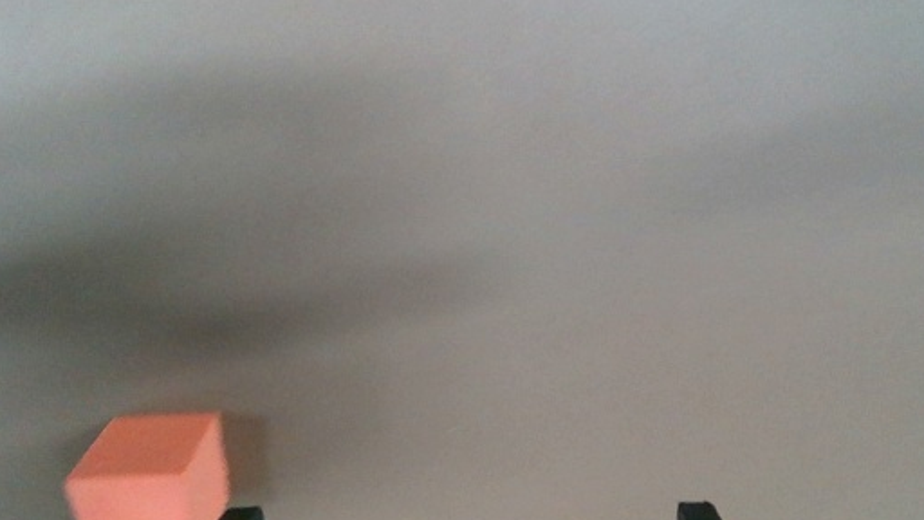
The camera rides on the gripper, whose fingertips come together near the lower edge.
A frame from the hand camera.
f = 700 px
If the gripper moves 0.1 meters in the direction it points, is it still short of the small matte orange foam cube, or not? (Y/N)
Y

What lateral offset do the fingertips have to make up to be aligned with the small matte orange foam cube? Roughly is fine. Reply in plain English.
About 0.18 meters to the left.

